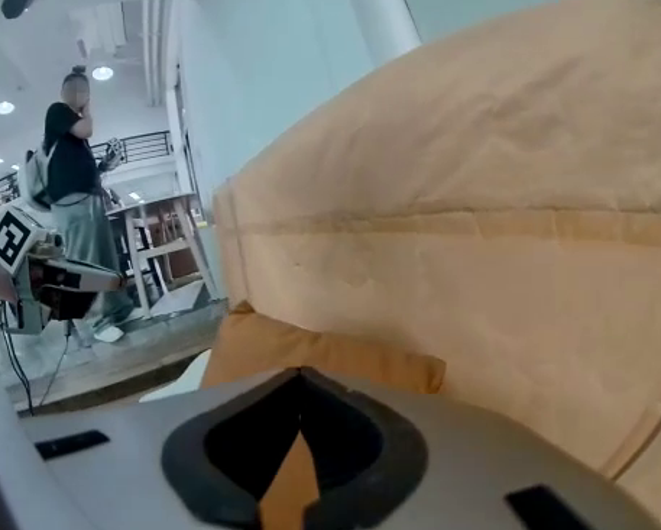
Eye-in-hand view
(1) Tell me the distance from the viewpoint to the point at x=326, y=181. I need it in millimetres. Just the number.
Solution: 405
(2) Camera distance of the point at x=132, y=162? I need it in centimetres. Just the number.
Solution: 409.9
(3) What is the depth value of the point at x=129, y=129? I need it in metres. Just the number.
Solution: 3.624
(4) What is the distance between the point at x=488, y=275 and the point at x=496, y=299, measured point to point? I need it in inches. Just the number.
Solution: 1.2
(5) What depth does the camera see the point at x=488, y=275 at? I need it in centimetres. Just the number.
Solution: 24.2
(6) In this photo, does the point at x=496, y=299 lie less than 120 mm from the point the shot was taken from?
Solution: No
